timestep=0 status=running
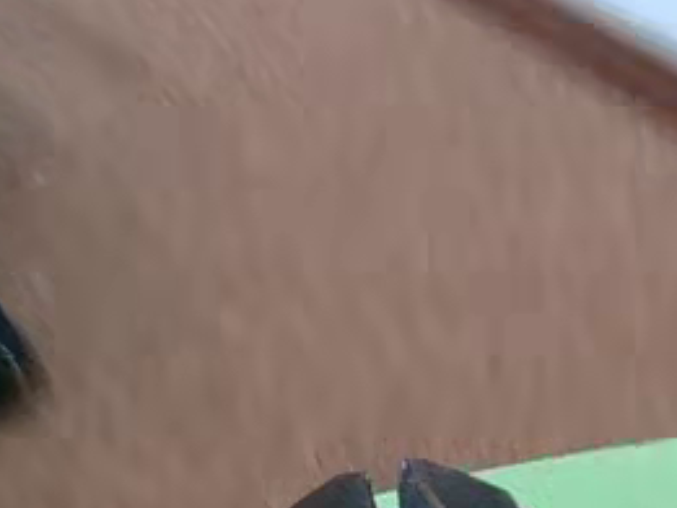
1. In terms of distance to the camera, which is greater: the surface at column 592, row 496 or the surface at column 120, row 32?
The surface at column 120, row 32.
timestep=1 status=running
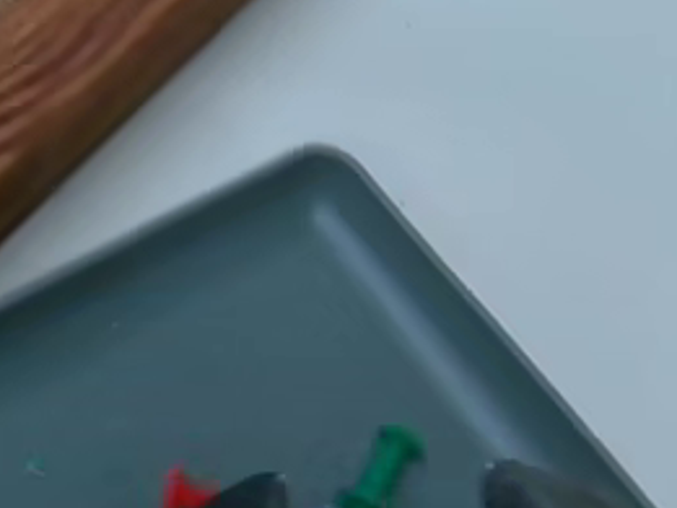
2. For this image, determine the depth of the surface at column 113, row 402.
12.9 centimetres.
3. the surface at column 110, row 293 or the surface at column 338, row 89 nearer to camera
The surface at column 110, row 293.
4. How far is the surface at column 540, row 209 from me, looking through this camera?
17.4 centimetres.
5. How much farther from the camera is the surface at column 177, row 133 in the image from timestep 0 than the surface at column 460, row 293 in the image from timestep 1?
5.6 centimetres.
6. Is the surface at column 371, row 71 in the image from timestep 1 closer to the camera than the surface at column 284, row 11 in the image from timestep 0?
Yes.
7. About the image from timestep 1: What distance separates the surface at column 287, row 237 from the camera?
14.9 centimetres.
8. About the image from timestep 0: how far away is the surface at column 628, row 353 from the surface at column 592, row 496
2.9 centimetres.
